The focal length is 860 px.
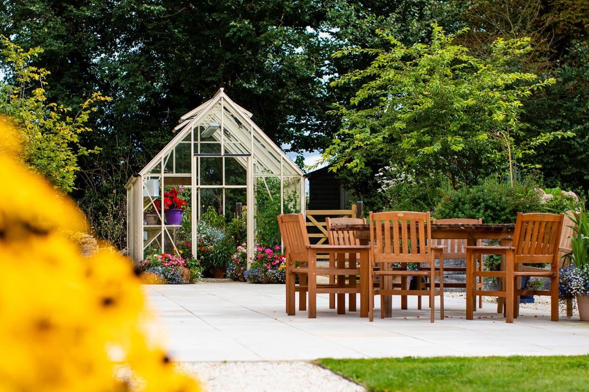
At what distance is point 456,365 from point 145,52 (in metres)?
18.9

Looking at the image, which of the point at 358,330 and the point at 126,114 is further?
the point at 126,114

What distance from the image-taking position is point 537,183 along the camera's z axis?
15.5 m

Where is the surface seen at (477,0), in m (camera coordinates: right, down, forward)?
(4.91, -5.25, 23.38)

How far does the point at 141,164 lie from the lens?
74.3ft

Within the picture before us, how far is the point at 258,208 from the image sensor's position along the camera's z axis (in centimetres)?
1743

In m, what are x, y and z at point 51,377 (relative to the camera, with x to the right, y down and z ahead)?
(-0.33, 0.25, 1.14)

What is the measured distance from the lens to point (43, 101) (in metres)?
21.2

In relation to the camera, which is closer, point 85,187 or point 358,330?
point 358,330

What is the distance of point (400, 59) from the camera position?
70.7ft

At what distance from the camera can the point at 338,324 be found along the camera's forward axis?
8259 millimetres

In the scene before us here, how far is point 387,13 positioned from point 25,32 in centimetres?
927

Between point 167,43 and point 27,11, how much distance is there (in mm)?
3718

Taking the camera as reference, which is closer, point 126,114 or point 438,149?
point 438,149

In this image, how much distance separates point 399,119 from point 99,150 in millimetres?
7219

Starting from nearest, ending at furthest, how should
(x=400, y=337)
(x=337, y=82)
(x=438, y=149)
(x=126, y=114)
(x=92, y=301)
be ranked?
(x=92, y=301) < (x=400, y=337) < (x=438, y=149) < (x=337, y=82) < (x=126, y=114)

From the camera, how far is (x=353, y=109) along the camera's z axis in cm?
2191

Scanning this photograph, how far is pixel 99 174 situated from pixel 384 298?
15.2 meters

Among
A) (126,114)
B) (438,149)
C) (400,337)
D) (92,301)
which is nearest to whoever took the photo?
(92,301)

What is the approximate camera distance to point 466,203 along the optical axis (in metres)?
12.7

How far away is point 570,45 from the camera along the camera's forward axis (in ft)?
75.5

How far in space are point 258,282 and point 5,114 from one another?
5.58m

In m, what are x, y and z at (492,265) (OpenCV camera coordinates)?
(2.90, 1.02, 12.63)
